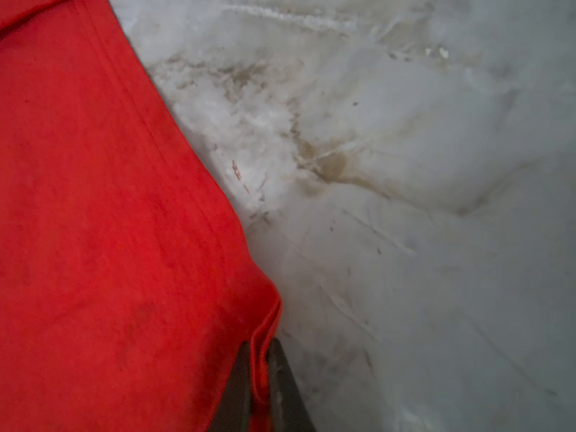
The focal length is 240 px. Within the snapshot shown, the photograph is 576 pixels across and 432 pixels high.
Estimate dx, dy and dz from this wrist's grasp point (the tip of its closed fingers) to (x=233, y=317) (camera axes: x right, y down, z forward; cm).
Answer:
(-1.1, -1.0, 0.5)

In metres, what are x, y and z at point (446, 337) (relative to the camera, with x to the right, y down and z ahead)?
(0.055, 0.040, 0.092)

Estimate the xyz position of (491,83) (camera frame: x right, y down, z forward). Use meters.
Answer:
(0.078, -0.048, 0.103)

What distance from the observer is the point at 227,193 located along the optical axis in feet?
0.35

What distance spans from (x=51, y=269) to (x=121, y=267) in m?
0.04

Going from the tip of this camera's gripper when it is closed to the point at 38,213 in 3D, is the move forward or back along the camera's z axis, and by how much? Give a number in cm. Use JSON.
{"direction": "forward", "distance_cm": 1.7}

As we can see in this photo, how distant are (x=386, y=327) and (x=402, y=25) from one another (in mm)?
118

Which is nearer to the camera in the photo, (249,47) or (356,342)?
(356,342)

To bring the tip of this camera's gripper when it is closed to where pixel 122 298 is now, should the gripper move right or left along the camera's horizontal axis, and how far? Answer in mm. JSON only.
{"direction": "left", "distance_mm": 63}

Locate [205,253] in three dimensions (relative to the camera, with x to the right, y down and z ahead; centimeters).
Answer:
(-3.7, 1.6, 10.3)

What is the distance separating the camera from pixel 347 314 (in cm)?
9.6

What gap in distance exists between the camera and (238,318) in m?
0.10

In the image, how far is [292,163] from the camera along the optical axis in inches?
4.20

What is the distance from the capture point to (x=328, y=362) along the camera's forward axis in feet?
0.31

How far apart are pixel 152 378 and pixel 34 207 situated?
103mm

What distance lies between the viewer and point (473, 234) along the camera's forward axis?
96 millimetres

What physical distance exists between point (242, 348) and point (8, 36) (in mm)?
225

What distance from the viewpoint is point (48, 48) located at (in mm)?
128

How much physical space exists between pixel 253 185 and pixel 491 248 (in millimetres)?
91

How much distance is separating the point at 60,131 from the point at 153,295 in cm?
10.3

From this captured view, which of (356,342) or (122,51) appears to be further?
(122,51)

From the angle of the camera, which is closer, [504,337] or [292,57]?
[504,337]

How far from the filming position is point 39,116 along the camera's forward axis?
0.12 meters

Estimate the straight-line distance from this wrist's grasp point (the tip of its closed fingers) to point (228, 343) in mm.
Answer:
13

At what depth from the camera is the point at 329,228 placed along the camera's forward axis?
0.332 feet
